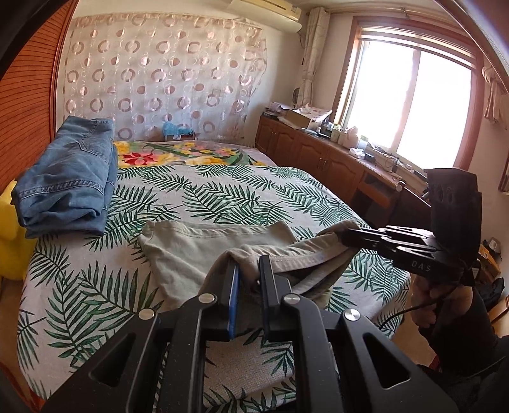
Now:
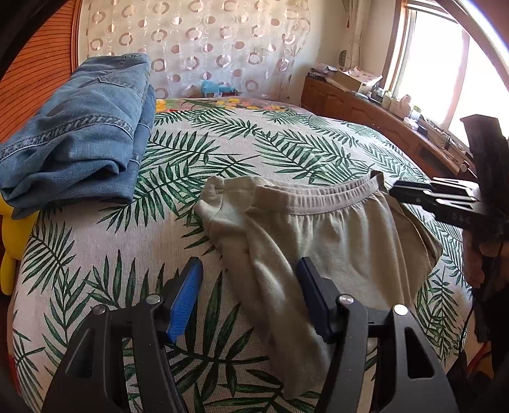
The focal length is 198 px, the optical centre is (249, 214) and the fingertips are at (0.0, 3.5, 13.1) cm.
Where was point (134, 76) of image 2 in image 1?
[103, 145]
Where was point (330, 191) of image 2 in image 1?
[222, 228]
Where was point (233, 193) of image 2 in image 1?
[159, 230]
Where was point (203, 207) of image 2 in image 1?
[141, 237]
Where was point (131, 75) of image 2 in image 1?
[100, 144]
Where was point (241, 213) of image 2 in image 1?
[163, 241]
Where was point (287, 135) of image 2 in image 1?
[209, 187]
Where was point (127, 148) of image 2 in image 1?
[100, 201]
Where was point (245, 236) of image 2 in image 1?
[161, 253]
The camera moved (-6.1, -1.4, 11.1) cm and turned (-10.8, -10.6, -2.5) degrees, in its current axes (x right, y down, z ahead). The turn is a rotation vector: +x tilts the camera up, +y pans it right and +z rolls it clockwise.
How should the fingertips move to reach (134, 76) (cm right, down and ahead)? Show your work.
Same point in image 1: (103, 145)
Lens distortion: too large to triangulate
Estimated depth ≈ 16.7 cm
Right of the camera ≈ -14.2 cm
Down from the camera ≈ -17.0 cm
Offset = (right, down, depth) - fingertips = (-14.2, -17.0, 16.7) - (0.0, 3.5, 13.1) = (-14.2, -20.5, 3.6) cm
Would closing now pinch that exact spot? no
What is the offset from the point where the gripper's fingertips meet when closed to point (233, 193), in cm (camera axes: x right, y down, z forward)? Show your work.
Same point in image 1: (159, 230)
Lens distortion: too large to triangulate
Estimated depth ≈ 14.7 cm
Right of the camera = (x - centre x) * depth / focal length = (233 - 249) * 14.7 / 198 = -1.2 cm
Down from the camera = (y - centre y) * depth / focal length = (193 - 214) * 14.7 / 198 = -1.6 cm
Offset = (right, down, depth) - fingertips = (-1.2, -1.6, 14.7) - (0.0, 3.5, 13.1) = (-1.2, -5.1, 1.6) cm
Would closing now pinch that exact spot? no
